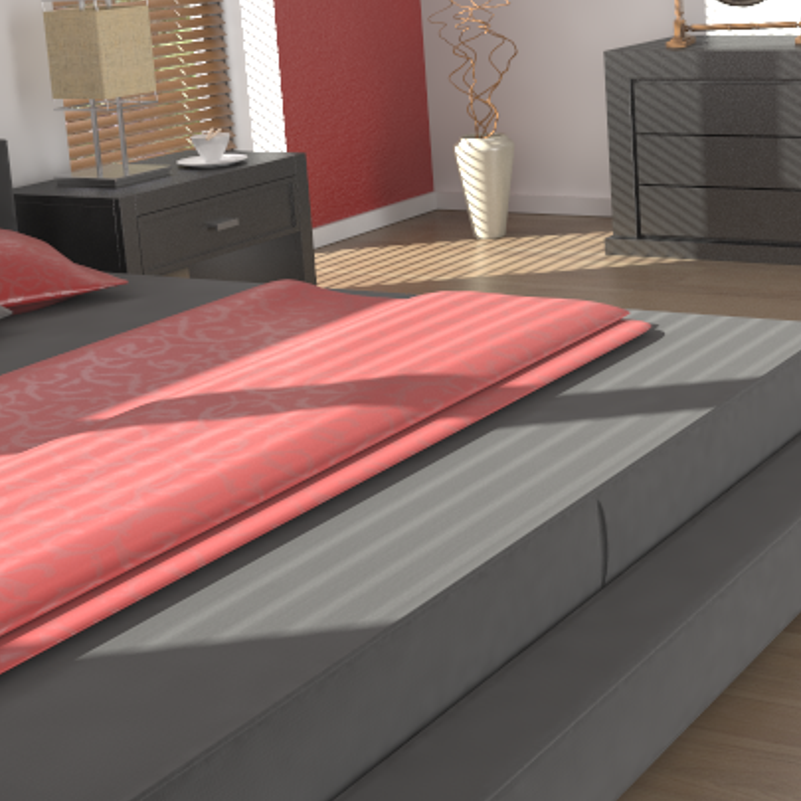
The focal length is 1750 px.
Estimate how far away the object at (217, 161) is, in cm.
452.8
